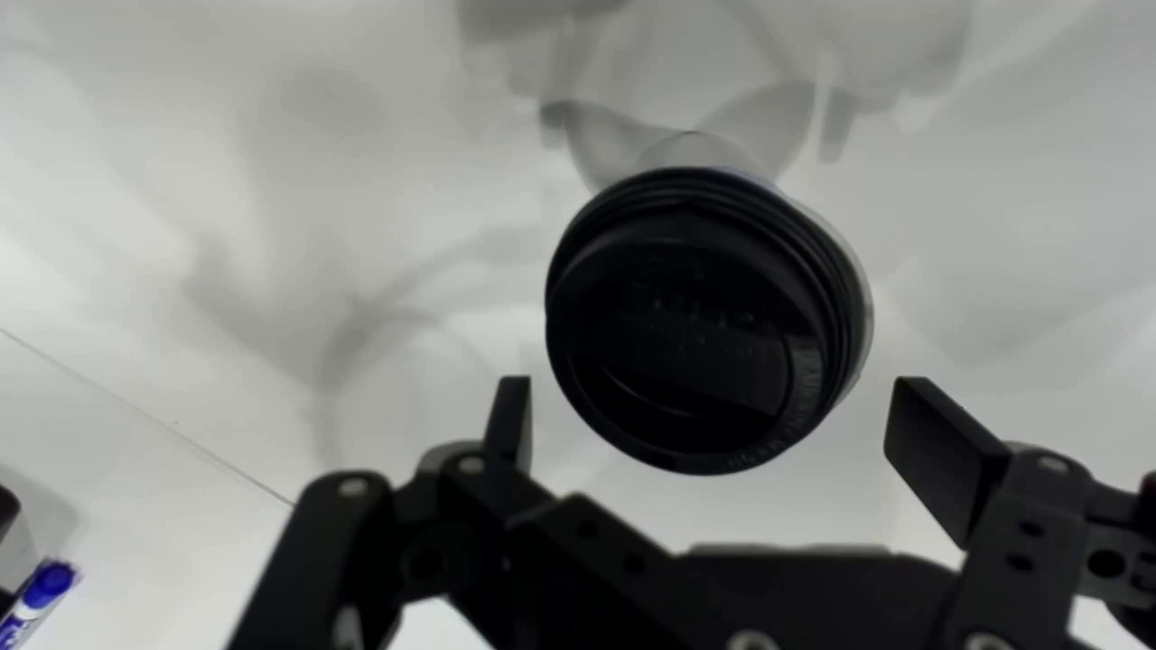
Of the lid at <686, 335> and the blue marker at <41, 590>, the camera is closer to the lid.
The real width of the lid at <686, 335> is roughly 3.0 in.
